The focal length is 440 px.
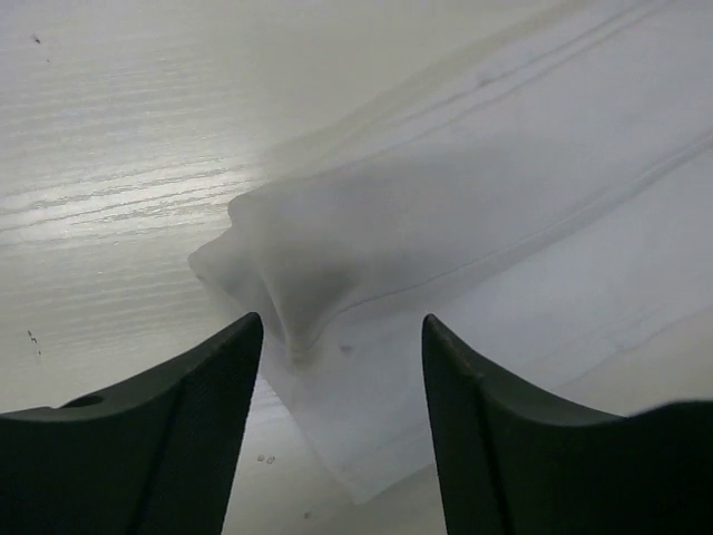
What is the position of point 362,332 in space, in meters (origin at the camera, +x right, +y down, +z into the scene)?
(0.003, 0.031, 0.220)

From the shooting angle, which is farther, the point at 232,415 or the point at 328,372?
the point at 328,372

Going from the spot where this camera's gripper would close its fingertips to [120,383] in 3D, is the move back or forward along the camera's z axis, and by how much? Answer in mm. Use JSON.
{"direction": "back", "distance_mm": 62}

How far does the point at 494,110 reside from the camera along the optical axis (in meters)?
0.22

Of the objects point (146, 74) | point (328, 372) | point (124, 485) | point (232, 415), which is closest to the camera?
point (124, 485)

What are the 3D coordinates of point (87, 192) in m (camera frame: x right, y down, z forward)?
(-0.116, -0.034, 0.186)

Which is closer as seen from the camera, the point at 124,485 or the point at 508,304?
the point at 124,485

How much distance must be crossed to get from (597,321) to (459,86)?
0.497 ft

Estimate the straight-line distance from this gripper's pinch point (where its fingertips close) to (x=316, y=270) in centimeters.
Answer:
6.5

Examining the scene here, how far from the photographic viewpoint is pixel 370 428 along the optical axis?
0.748ft

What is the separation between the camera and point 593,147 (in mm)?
232

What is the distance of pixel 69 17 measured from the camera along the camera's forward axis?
177mm

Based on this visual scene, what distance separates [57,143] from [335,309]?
0.14 m

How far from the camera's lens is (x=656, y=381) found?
26.3 centimetres

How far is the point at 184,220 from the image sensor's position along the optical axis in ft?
0.64

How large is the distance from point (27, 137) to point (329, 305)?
0.482ft

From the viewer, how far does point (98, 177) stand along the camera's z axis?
0.612ft

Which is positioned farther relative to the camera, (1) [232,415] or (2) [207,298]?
(2) [207,298]

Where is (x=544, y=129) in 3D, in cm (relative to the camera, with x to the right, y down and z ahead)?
(9.7, -7.3, 22.5)

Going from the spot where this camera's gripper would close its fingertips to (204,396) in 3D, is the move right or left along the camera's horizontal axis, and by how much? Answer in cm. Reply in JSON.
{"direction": "left", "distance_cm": 2.7}

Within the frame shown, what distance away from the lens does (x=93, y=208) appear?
0.616 feet

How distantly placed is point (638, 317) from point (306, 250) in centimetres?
19.7

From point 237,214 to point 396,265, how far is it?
8.0 cm

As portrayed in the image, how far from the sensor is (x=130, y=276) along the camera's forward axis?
0.19 m

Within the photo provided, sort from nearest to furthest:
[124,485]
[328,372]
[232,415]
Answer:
[124,485], [232,415], [328,372]

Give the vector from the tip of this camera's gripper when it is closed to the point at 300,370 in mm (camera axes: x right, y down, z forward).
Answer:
(-22, 32, 67)
